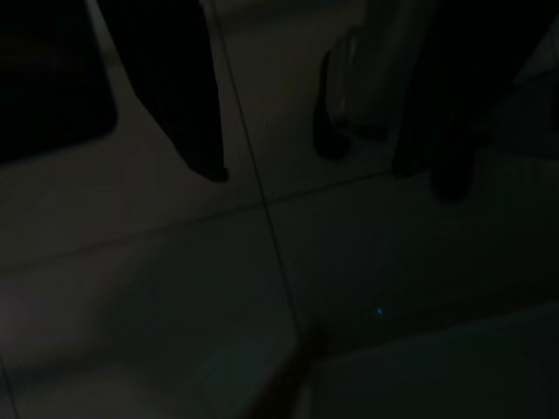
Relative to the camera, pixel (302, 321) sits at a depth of 25.2 inches.
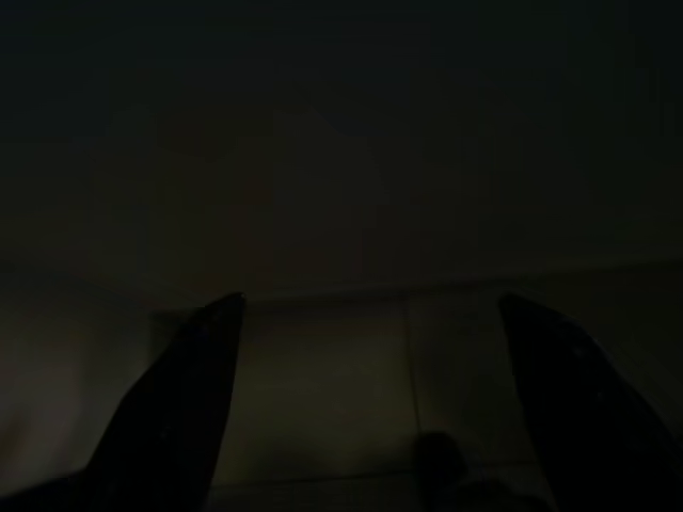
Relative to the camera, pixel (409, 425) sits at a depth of 24.8 inches.
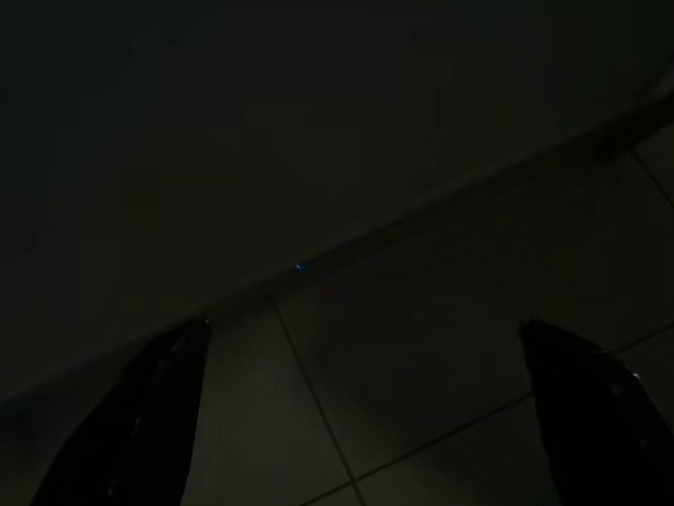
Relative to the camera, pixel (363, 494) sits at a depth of 25.0 inches.
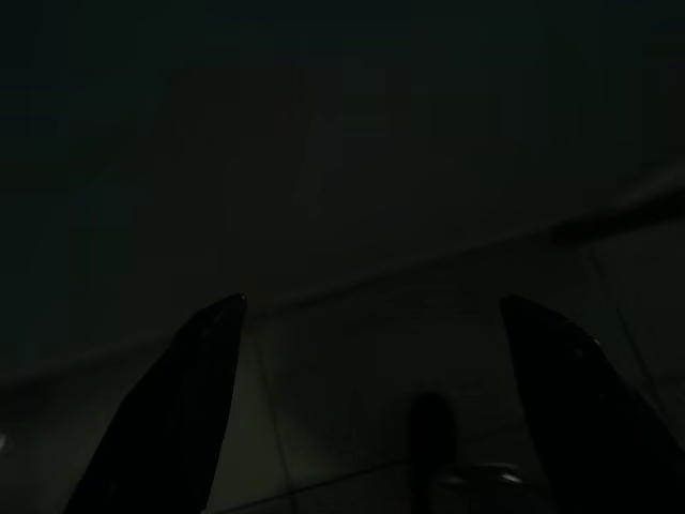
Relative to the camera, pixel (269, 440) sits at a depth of 25.9 inches.
